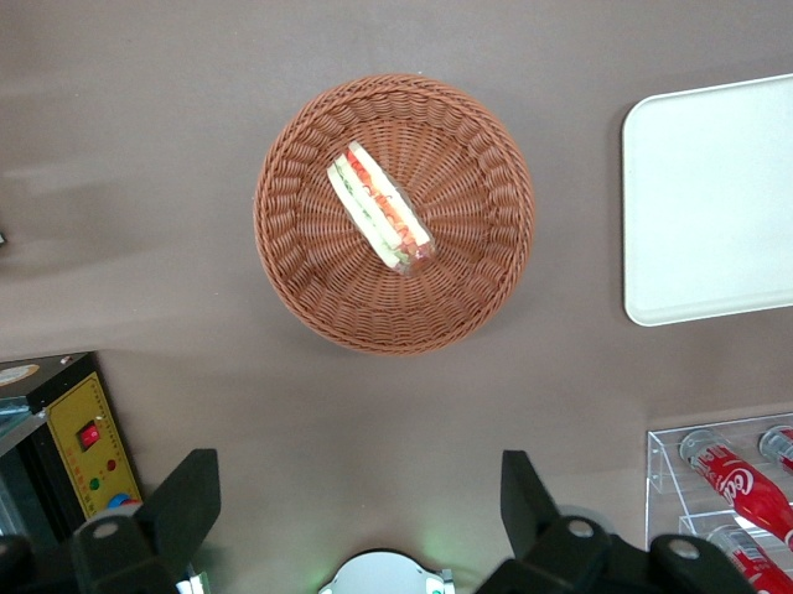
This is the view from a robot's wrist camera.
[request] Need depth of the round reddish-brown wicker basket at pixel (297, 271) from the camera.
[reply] Depth: 54.3 cm.
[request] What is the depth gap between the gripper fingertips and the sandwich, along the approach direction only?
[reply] Around 31.3 cm forward.
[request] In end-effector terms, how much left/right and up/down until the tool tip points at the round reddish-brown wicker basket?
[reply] Approximately 10.1 cm to the left and 2.4 cm up.
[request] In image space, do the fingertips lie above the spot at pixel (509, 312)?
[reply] No.
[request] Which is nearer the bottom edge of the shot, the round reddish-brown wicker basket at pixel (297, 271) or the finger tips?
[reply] The finger tips are nearer the bottom of the shot than the round reddish-brown wicker basket at pixel (297, 271).
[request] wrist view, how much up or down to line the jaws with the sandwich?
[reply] Estimate: 9.2 cm up.
